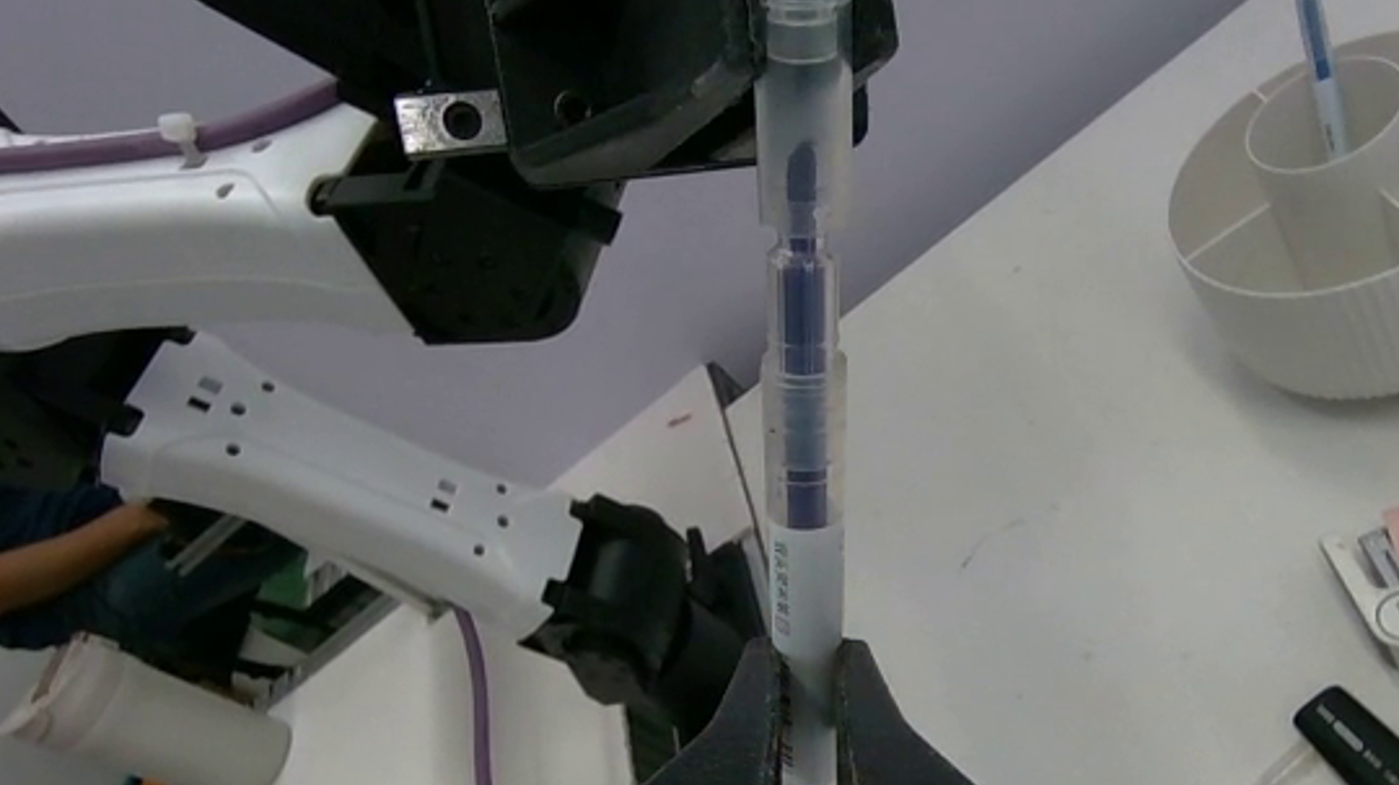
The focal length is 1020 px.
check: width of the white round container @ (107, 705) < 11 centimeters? Yes
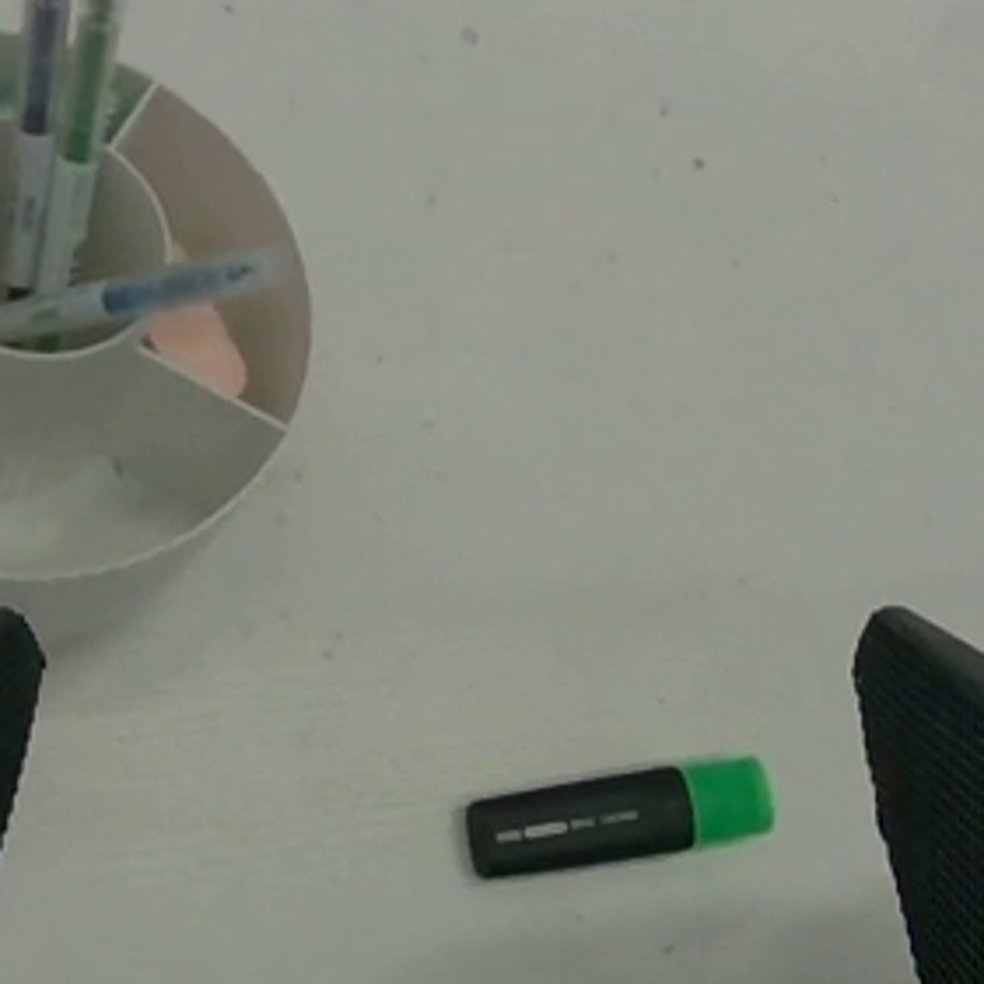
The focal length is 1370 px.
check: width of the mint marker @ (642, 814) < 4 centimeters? Yes
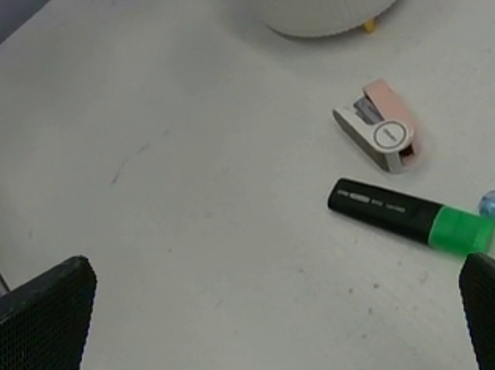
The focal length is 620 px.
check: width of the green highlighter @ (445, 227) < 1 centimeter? No
